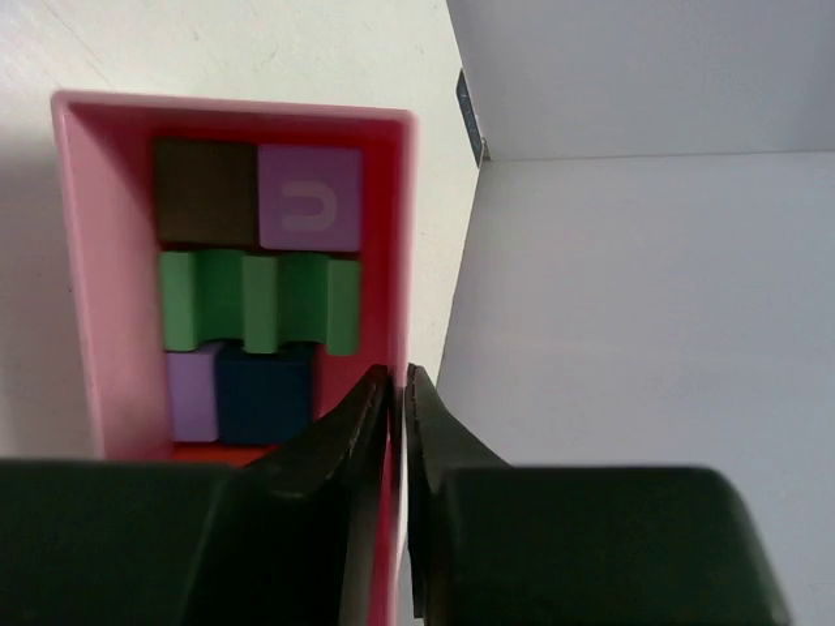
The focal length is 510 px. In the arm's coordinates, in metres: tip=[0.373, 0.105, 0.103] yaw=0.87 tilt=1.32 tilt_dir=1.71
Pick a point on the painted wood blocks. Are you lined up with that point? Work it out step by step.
Painted wood blocks: at (261, 352)
Spot straight below the gripper: (321, 371)
Gap right in the image ≈ -0.012 m
Gap up in the image ≈ 0.006 m
Image right, in the arm's axes = (cos(yaw), sin(yaw)) = (cos(0.87), sin(0.87)) = (0.645, 0.764)
Image up, in the arm's axes = (-sin(yaw), cos(yaw)) = (-0.764, 0.645)
Move = gap right × image right + gap up × image up = -0.012 × (0.645, 0.764) + 0.006 × (-0.764, 0.645) = (-0.012, -0.005) m
Target = tip + move = (0.373, 0.105) + (-0.012, -0.005) = (0.361, 0.100) m
Distance to move = √((-0.012)² + (-0.005)²) = 0.013 m
Lined up (within 0.02 m)? 0.013 < 0.02, so yes
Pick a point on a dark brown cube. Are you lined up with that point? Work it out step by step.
Dark brown cube: at (205, 193)
Spot straight below the gripper: (321, 371)
Gap right in the image ≈ -0.027 m
Gap up in the image ≈ 0.051 m
Image right, in the arm's axes = (cos(yaw), sin(yaw)) = (cos(0.87), sin(0.87)) = (0.645, 0.764)
Image up, in the arm's axes = (-sin(yaw), cos(yaw)) = (-0.764, 0.645)
Move = gap right × image right + gap up × image up = -0.027 × (0.645, 0.764) + 0.051 × (-0.764, 0.645) = (-0.056, 0.012) m
Target = tip + move = (0.373, 0.105) + (-0.056, 0.012) = (0.317, 0.117) m
Distance to move = √((-0.056)² + 0.012²) = 0.057 m
Lined up (within 0.02 m)? 0.057 ≥ 0.02, so no
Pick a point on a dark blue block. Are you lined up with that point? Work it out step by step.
Dark blue block: at (264, 393)
Spot straight below the gripper: (321, 371)
Gap right in the image ≈ -0.011 m
Gap up in the image ≈ -0.005 m
Image right, in the arm's axes = (cos(yaw), sin(yaw)) = (cos(0.87), sin(0.87)) = (0.645, 0.764)
Image up, in the arm's axes = (-sin(yaw), cos(yaw)) = (-0.764, 0.645)
Move = gap right × image right + gap up × image up = -0.011 × (0.645, 0.764) + (-0.005) × (-0.764, 0.645) = (-0.003, -0.012) m
Target = tip + move = (0.373, 0.105) + (-0.003, -0.012) = (0.370, 0.093) m
Distance to move = √((-0.003)² + (-0.012)²) = 0.012 m
Lined up (within 0.02 m)? 0.012 < 0.02, so yes
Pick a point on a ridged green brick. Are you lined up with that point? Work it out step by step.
Ridged green brick: at (260, 301)
Spot straight below the gripper: (321, 371)
Gap right in the image ≈ -0.014 m
Gap up in the image ≈ 0.022 m
Image right, in the arm's axes = (cos(yaw), sin(yaw)) = (cos(0.87), sin(0.87)) = (0.645, 0.764)
Image up, in the arm's axes = (-sin(yaw), cos(yaw)) = (-0.764, 0.645)
Move = gap right × image right + gap up × image up = -0.014 × (0.645, 0.764) + 0.022 × (-0.764, 0.645) = (-0.026, 0.003) m
Target = tip + move = (0.373, 0.105) + (-0.026, 0.003) = (0.347, 0.108) m
Distance to move = √((-0.026)² + 0.003²) = 0.026 m
Lined up (within 0.02 m)? 0.026 ≥ 0.02, so no
